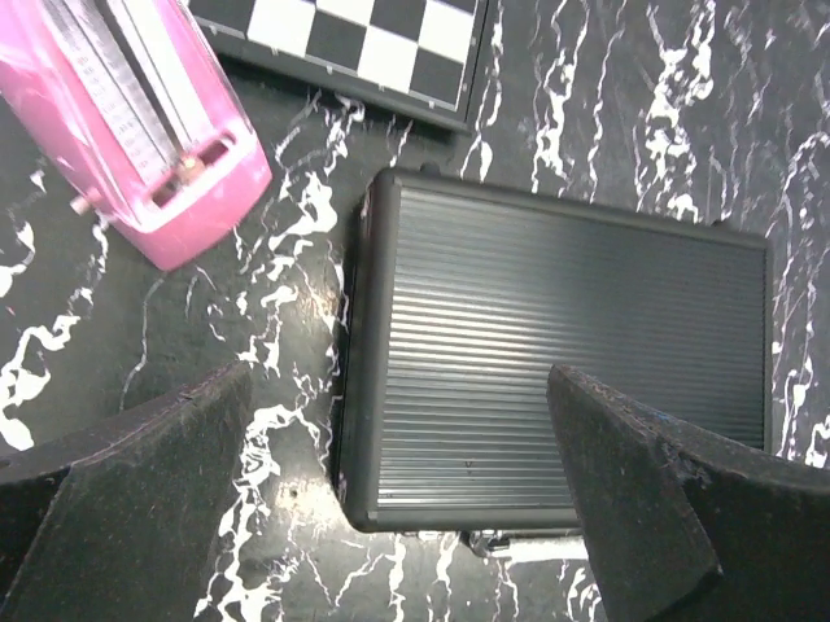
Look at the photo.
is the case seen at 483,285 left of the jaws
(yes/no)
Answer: No.
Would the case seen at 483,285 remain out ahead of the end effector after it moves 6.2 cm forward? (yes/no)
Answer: Yes.
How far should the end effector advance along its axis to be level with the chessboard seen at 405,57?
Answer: 27.0 cm.
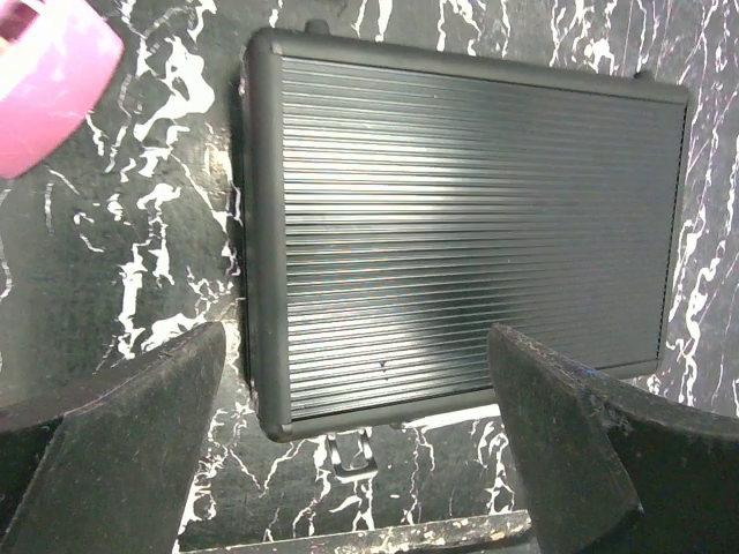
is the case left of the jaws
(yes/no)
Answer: No.
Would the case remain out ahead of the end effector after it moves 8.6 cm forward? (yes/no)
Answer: Yes.
